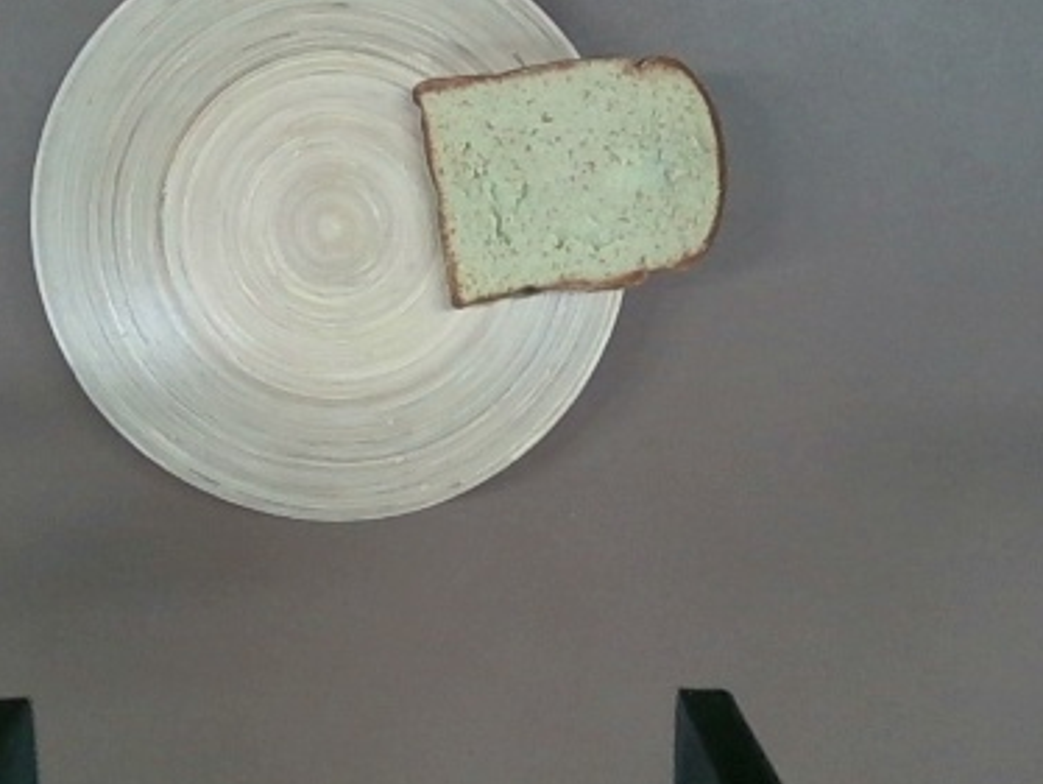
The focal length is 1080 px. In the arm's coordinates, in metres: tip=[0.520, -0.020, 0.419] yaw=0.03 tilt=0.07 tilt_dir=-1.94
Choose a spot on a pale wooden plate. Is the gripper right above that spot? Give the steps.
Pale wooden plate: pixel (269, 227)
Spot straight below the gripper: (433, 299)
Error right in the picture: about -0.087 m
Error up in the picture: about 0.040 m
Picture right, in the arm's axes = (cos(yaw), sin(yaw)) = (cos(0.03), sin(0.03)) = (1.000, 0.030)
Picture up, in the arm's axes = (-sin(yaw), cos(yaw)) = (-0.030, 1.000)
Move = error right * picture right + error up * picture up = -0.087 * (1.000, 0.030) + 0.040 * (-0.030, 1.000) = (-0.088, 0.037) m
New position = tip + move = (0.520, -0.020) + (-0.088, 0.037) = (0.432, 0.017) m
Distance to move = sqrt((-0.088)^2 + 0.037^2) = 0.095 m
Lined up (within 0.02 m)? 0.095 >= 0.02, so no
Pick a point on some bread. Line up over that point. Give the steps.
Bread: pixel (578, 179)
Spot straight below the gripper: (433, 299)
Error right in the picture: about 0.072 m
Error up in the picture: about 0.064 m
Picture right, in the arm's axes = (cos(yaw), sin(yaw)) = (cos(0.03), sin(0.03)) = (1.000, 0.030)
Picture up, in the arm's axes = (-sin(yaw), cos(yaw)) = (-0.030, 1.000)
Move = error right * picture right + error up * picture up = 0.072 * (1.000, 0.030) + 0.064 * (-0.030, 1.000) = (0.070, 0.066) m
New position = tip + move = (0.520, -0.020) + (0.070, 0.066) = (0.590, 0.046) m
Distance to move = sqrt(0.070^2 + 0.066^2) = 0.096 m
Lined up already (within 0.02 m)? 0.096 >= 0.02, so no
